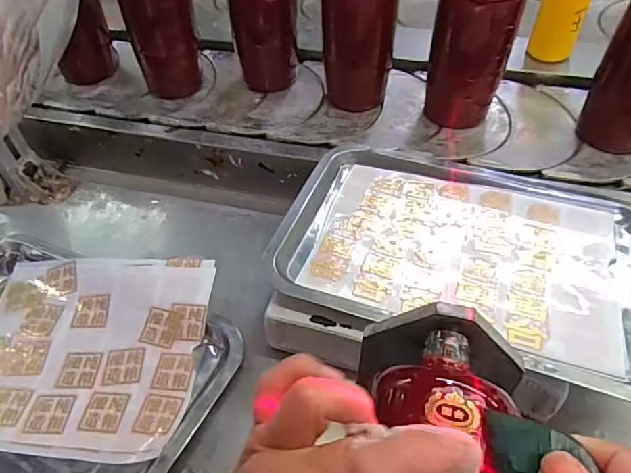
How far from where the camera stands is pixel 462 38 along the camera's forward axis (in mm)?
507

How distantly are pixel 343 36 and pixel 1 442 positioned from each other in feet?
1.627

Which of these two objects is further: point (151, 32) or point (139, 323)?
point (151, 32)

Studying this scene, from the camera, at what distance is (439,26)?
51.6 centimetres

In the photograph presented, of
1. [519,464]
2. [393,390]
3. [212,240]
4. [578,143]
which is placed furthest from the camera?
[578,143]

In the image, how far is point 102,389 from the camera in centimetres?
38.6

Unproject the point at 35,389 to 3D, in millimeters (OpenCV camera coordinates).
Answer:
(-226, 124, 387)

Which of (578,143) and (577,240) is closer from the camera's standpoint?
(577,240)

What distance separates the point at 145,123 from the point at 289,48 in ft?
0.666

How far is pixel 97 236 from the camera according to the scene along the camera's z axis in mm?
506

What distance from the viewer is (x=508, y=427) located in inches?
8.92

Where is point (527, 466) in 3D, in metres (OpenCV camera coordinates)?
(0.095, 0.104, 0.221)

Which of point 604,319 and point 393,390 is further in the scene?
point 604,319

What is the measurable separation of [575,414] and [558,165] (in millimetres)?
272

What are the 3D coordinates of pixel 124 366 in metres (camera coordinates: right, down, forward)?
(-0.158, 0.108, 0.399)

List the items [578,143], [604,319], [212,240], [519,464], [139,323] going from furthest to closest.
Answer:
[578,143], [212,240], [139,323], [604,319], [519,464]

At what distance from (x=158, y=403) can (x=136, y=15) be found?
43.7 centimetres

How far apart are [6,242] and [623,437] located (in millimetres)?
563

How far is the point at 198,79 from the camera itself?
2.116 ft

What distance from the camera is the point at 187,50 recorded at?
595 millimetres

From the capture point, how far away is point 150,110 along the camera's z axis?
607 millimetres

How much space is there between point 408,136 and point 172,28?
0.309 metres

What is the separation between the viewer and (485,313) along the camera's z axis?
0.376m
